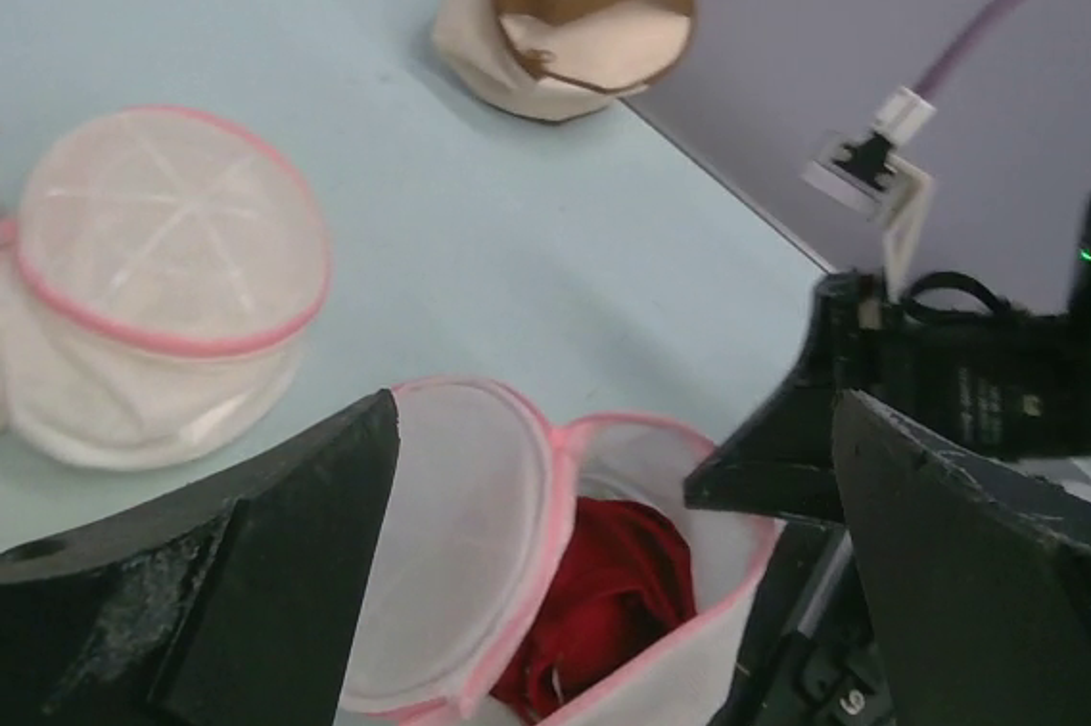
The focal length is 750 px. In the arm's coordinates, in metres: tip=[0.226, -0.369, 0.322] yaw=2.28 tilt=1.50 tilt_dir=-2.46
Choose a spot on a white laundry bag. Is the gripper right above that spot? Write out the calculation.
White laundry bag: at (163, 288)
Going straight down, the gripper lands at: (422, 648)
Gap right in the picture ~ -0.150 m
Gap up in the picture ~ 0.155 m
Picture right, in the arm's axes = (cos(yaw), sin(yaw)) = (cos(2.28), sin(2.28)) = (-0.651, 0.759)
Picture up, in the arm's axes = (-sin(yaw), cos(yaw)) = (-0.759, -0.651)
Move = gap right * picture right + gap up * picture up = -0.150 * (-0.651, 0.759) + 0.155 * (-0.759, -0.651) = (-0.020, -0.215) m
Goal = tip + move = (0.226, -0.369) + (-0.020, -0.215) = (0.206, -0.584) m
Length of the move = sqrt((-0.020)**2 + (-0.215)**2) = 0.216 m
Lined up (within 0.02 m)? 0.216 >= 0.02, so no
